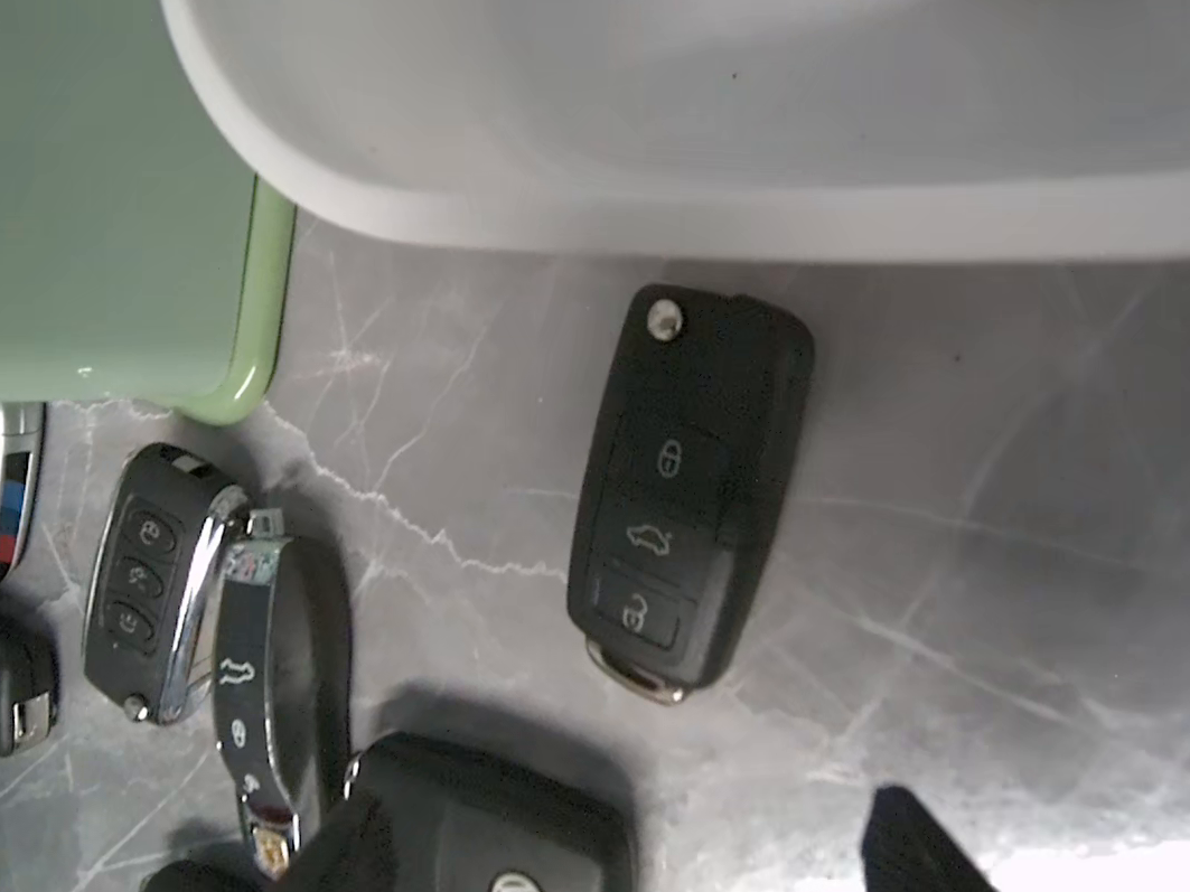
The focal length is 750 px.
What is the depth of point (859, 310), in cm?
12.6
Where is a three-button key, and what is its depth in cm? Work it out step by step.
Position in the image: (691, 493)
Opposite edges: (587, 470), (779, 515)
Apparent size = √((779 - 587)² + (515 - 470)²) = 197 px
Real size ≈ 3.2 cm
Depth = focal length · real size / apparent size = 750 · 3.2 / 197 = 12.2 cm
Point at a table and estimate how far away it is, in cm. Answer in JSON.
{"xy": [1183, 467], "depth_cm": 11.0}
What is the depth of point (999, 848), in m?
0.123
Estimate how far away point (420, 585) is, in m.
0.168
